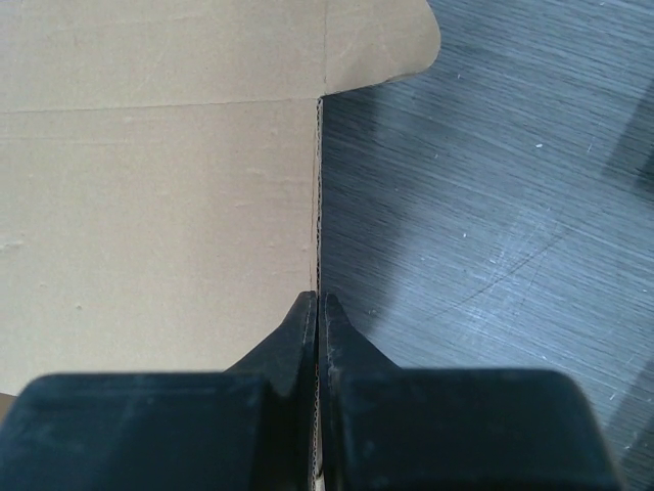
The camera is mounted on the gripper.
please estimate depth for point x=344, y=222
=> ~236 mm
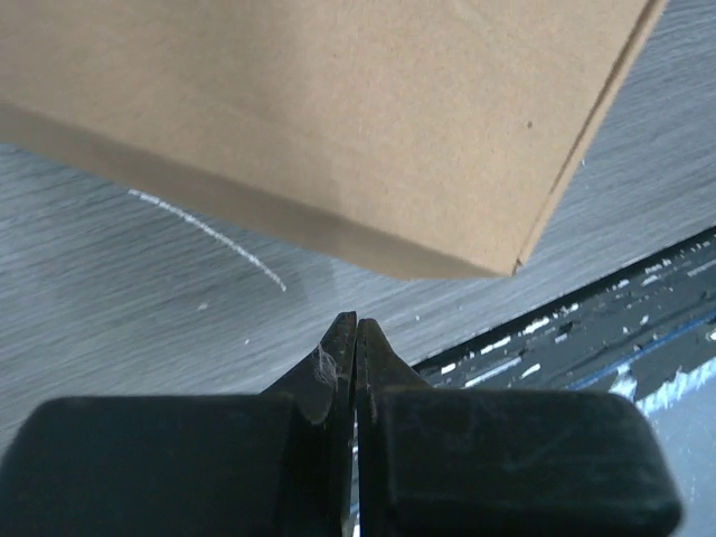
please estimate depth for point x=451, y=188
=> ~105 mm
